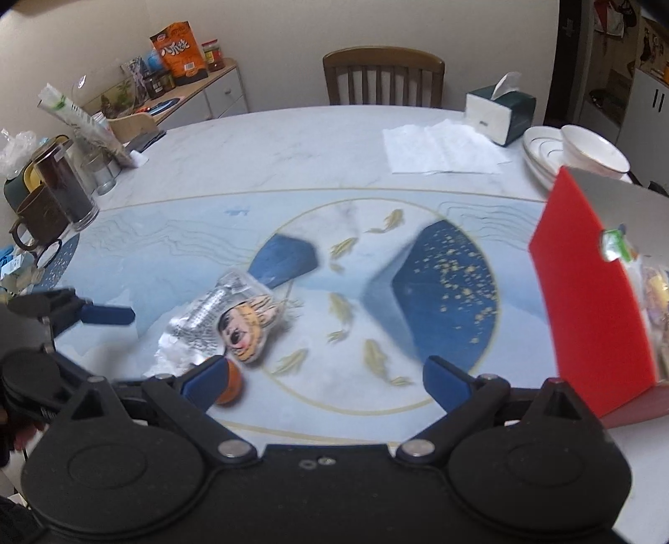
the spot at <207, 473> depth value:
0.05 m
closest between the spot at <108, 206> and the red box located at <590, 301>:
The red box located at <590, 301>
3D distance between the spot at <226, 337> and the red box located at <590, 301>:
0.29 m
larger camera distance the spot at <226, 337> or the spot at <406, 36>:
The spot at <406, 36>
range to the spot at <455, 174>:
0.39 m
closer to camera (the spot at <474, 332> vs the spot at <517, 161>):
The spot at <474, 332>
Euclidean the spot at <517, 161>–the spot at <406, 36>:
0.86 m
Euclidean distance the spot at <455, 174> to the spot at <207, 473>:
0.44 m
